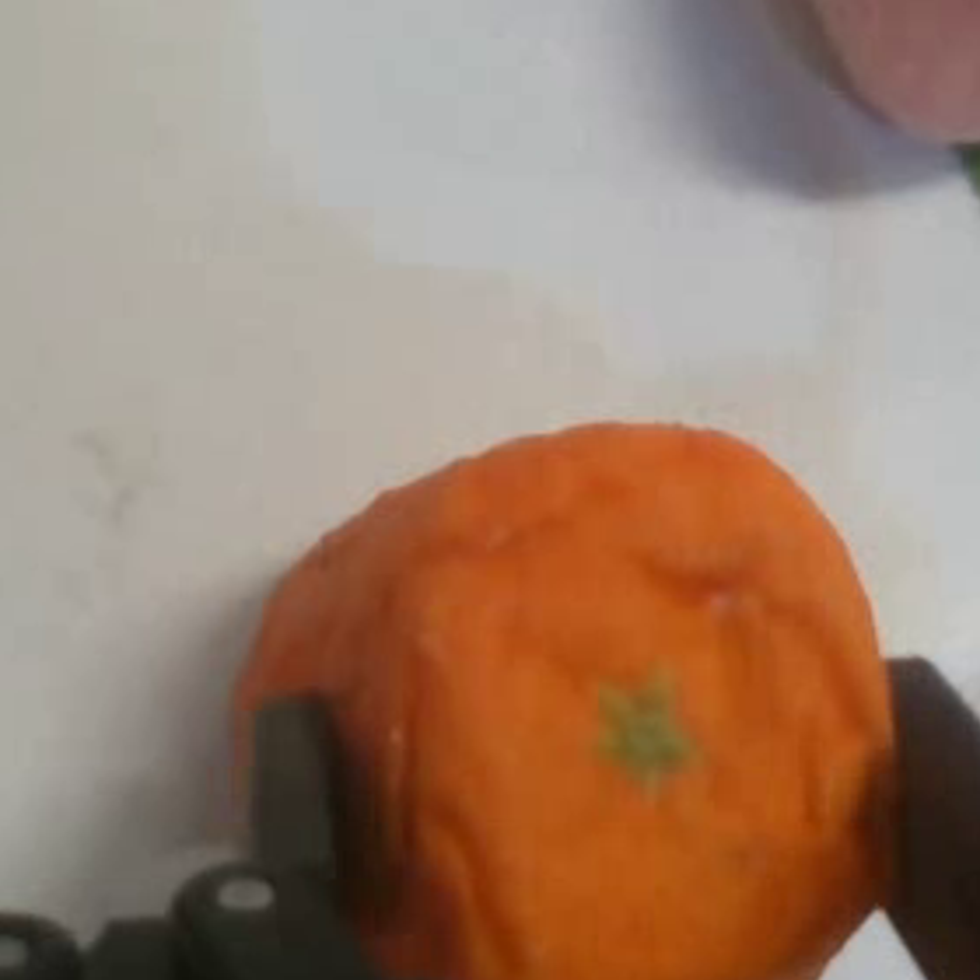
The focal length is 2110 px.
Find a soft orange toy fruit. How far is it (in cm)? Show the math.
Location: (593, 642)
Edge pixels: (357, 841), (872, 621)
Apparent size = sqrt((872 - 357)^2 + (841 - 621)^2) = 560 px
Actual size: about 4.6 cm
Distance from the camera = focal length * actual size / apparent size = 2110 * 4.6 / 560 = 17.3 cm
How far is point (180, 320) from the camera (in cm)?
24.0
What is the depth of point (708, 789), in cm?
16.4
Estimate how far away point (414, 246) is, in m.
0.246
